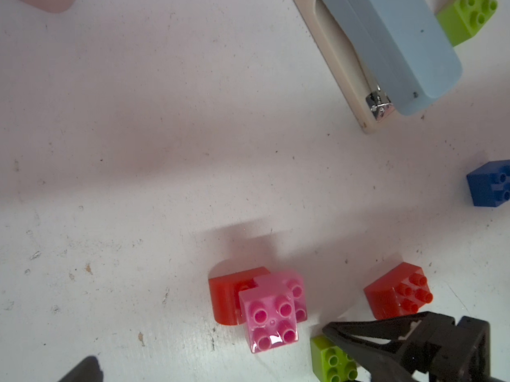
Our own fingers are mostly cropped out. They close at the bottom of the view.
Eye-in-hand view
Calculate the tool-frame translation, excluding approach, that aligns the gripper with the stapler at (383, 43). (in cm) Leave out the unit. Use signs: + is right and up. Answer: [+9.6, +10.3]
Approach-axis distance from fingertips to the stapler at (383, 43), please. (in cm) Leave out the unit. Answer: 14.1
